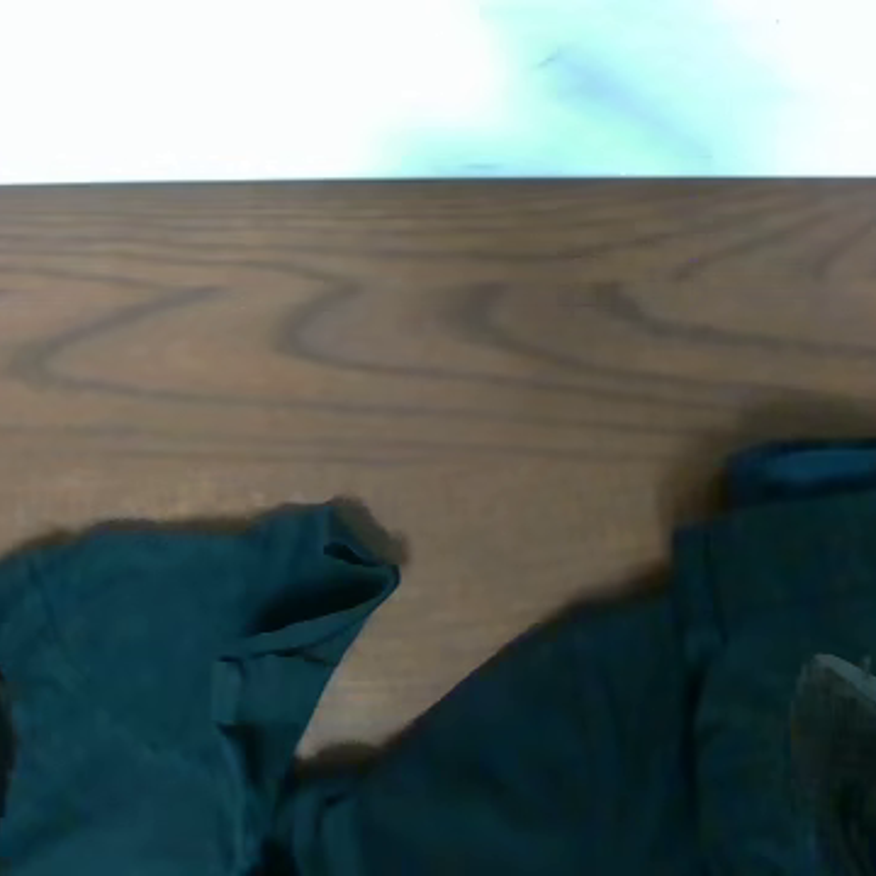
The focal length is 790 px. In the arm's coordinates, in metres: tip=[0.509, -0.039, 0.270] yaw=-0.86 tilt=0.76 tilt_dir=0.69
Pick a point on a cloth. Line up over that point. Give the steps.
Cloth: pixel (166, 636)
Where the gripper would land: (388, 711)
Offset right in the image: about -0.102 m
Offset up in the image: about 0.031 m
Image right, in the arm's axes = (cos(yaw), sin(yaw)) = (cos(-0.86), sin(-0.86)) = (0.652, -0.758)
Image up, in the arm's axes = (-sin(yaw), cos(yaw)) = (0.758, 0.652)
Move = offset right * image right + offset up * image up = -0.102 * (0.652, -0.758) + 0.031 * (0.758, 0.652) = (-0.043, 0.098) m
Target = tip + move = (0.509, -0.039) + (-0.043, 0.098) = (0.466, 0.059) m
Distance to move = sqrt((-0.043)^2 + 0.098^2) = 0.107 m
Lined up already (within 0.02 m)? 0.107 >= 0.02, so no
